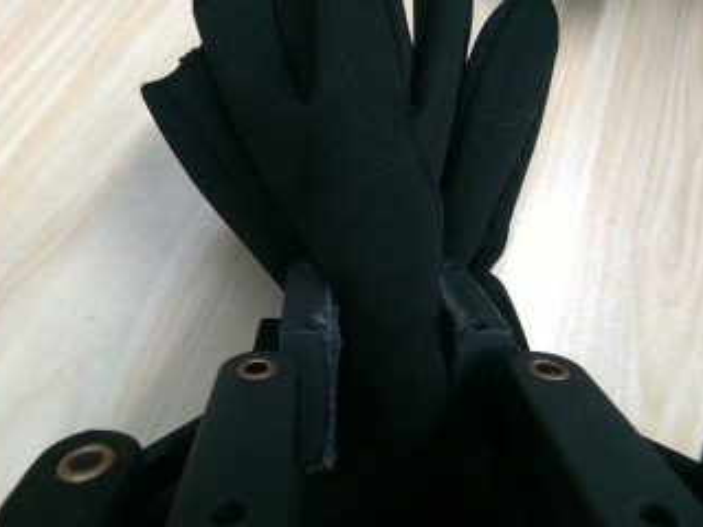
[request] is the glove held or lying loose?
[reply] It's held between the two gripper jaws.
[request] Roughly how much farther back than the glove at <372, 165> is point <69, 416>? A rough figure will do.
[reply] About 2in
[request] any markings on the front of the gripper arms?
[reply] round brass-coloured rings
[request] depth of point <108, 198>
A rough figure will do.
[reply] About 6in
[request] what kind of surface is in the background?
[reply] It's a pale surface with a wood-grain look.
